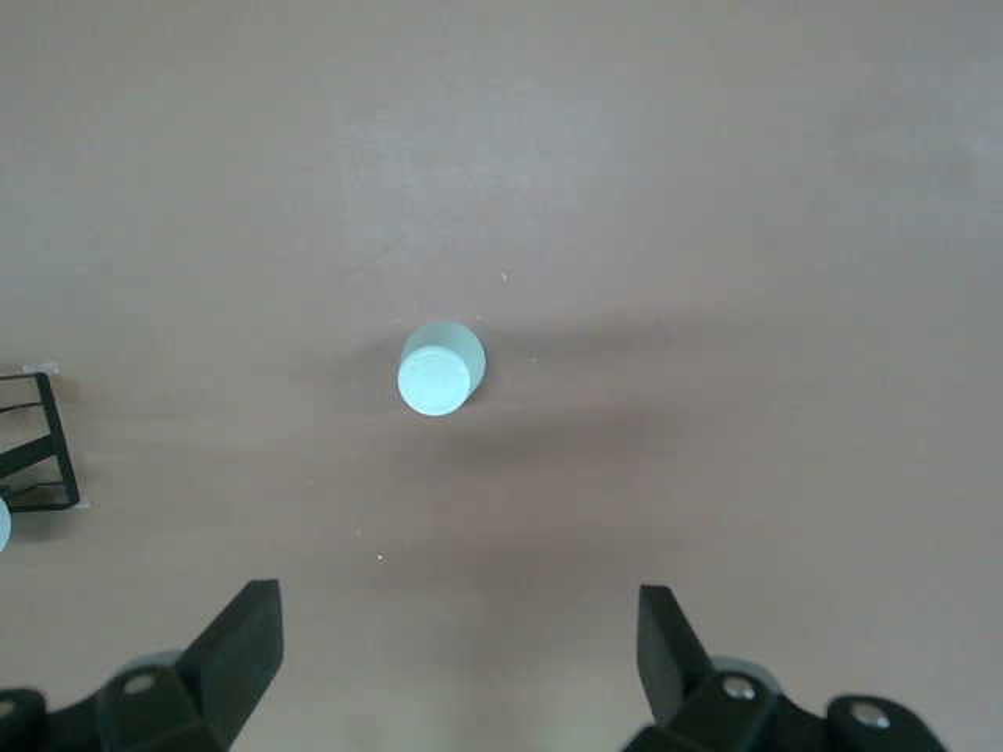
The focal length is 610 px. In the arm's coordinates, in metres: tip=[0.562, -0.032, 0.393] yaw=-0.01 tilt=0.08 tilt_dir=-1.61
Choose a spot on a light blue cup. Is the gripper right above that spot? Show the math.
Light blue cup: pixel (444, 361)
Going straight down, the gripper lands at: (489, 359)
Gap right in the picture ≈ -0.033 m
Gap up in the picture ≈ 0.014 m
Picture right, in the arm's axes = (cos(yaw), sin(yaw)) = (cos(-0.01), sin(-0.01)) = (1.000, -0.010)
Picture up, in the arm's axes = (-sin(yaw), cos(yaw)) = (0.010, 1.000)
Move = gap right · picture right + gap up · picture up = -0.033 · (1.000, -0.010) + 0.014 · (0.010, 1.000) = (-0.033, 0.014) m
Goal = tip + move = (0.562, -0.032) + (-0.033, 0.014) = (0.529, -0.018) m
Distance to move = √((-0.033)² + 0.014²) = 0.036 m
Lined up (within 0.02 m)? 0.036 ≥ 0.02, so no
